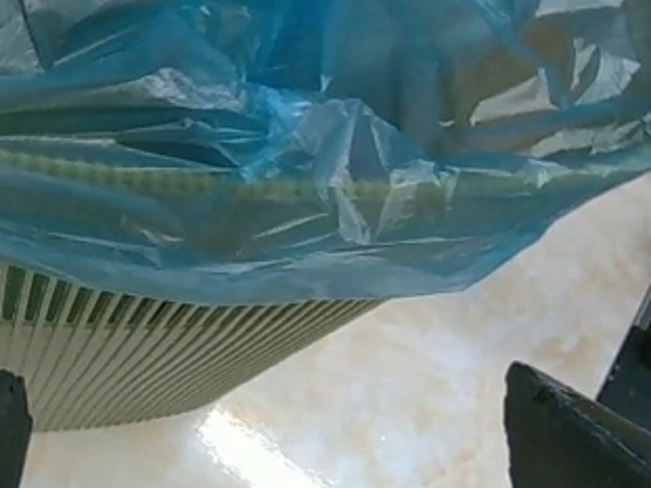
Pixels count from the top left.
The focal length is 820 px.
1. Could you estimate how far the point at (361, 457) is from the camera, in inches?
Maybe 17.8 inches.
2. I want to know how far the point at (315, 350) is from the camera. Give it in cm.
The depth is 46.7 centimeters.
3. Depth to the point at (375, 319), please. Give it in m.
It's roughly 0.494 meters from the lens.
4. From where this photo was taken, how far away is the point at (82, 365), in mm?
Roughly 263 millimeters from the viewpoint.
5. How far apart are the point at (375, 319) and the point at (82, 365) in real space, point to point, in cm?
The distance is about 25.6 centimeters.
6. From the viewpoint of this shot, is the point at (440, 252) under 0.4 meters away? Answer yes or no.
yes
